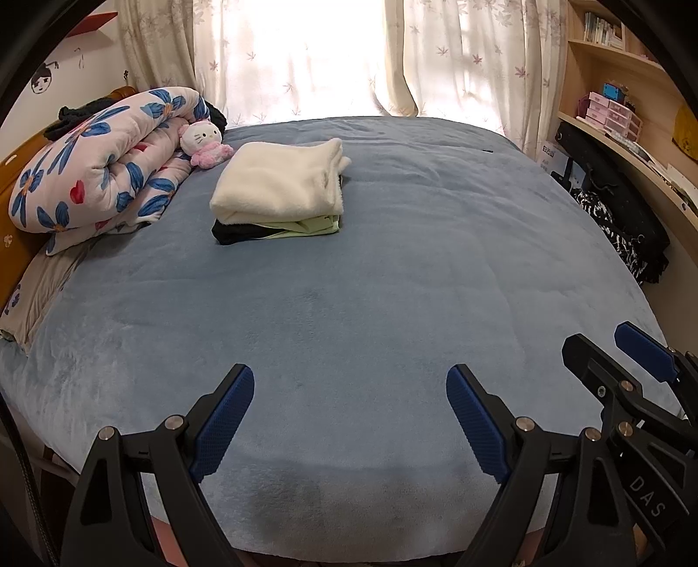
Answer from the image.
Query: I need to know which of the pink plush cat at (204, 144) and the blue bed at (371, 305) is farther from the camera.
Result: The pink plush cat.
Query: I need to know which of the spot at pixel (265, 375) and the spot at pixel (300, 227) is farther from the camera.
Result: The spot at pixel (300, 227).
Query: I need to know which of the spot at pixel (407, 474) and the spot at pixel (135, 195) is farther from the camera.
Result: The spot at pixel (135, 195).
Query: I need to know which of the spot at pixel (395, 275) and the spot at pixel (321, 356) is farther from the camera.
Result: The spot at pixel (395, 275).
Query: How far is the blue bed at (371, 305) to the pink plush cat at (204, 144)?
Result: Around 801 millimeters.
